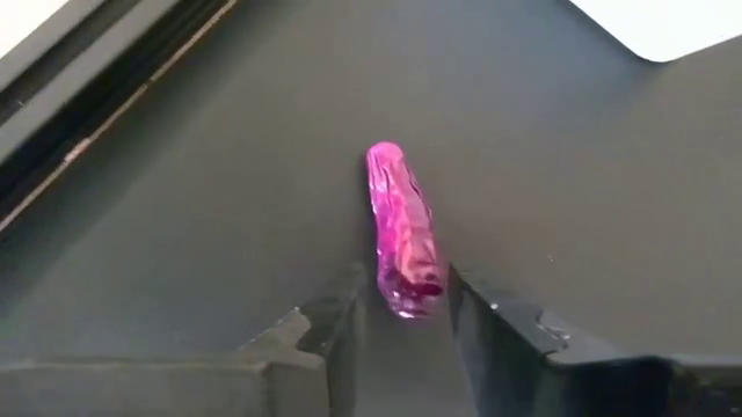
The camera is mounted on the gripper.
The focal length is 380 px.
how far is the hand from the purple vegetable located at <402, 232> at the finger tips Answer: about 14 millimeters
